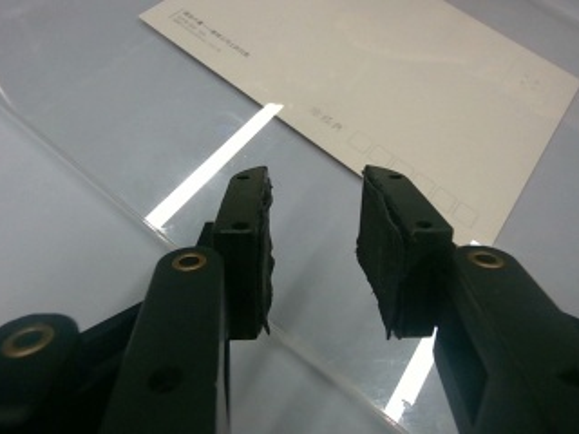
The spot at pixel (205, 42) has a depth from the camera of 183 millimeters.
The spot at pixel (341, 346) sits 129 millimeters from the camera.
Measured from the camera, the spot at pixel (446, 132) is 179 millimeters away.
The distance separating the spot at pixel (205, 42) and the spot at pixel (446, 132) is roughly 119 millimeters.
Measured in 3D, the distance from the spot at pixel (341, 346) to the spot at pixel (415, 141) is 97 millimeters.
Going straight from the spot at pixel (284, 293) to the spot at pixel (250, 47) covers 119 millimeters.
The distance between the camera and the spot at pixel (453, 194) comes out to 164 millimeters.
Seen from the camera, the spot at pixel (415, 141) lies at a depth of 174 millimeters.
